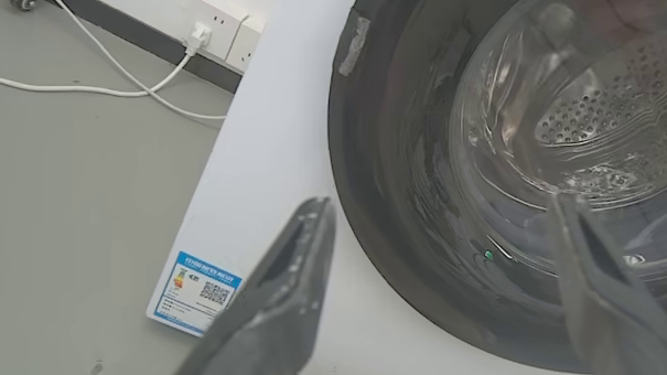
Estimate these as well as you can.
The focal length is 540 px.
**Question:** How far is the point at (569, 73) away from the point at (6, 153)? Use inches.
**Answer:** 30.1 inches

**Question:** Depth of the point at (208, 66) from the viewer? Use inches.
**Answer:** 46.8 inches

**Question:** From this vantage point, how far off is the point at (569, 73)? Use inches.
**Answer:** 17.1 inches

**Question:** Is the point at (72, 114) set back farther from the camera than the point at (410, 189)? Reply YES or NO.
**Answer:** YES

**Question:** Between the point at (591, 90) and the point at (156, 31), which is nearer the lens?
**Answer:** the point at (591, 90)

**Question:** What distance is there between the point at (72, 114) and the point at (156, 31)? Use inches.
**Answer:** 11.8 inches

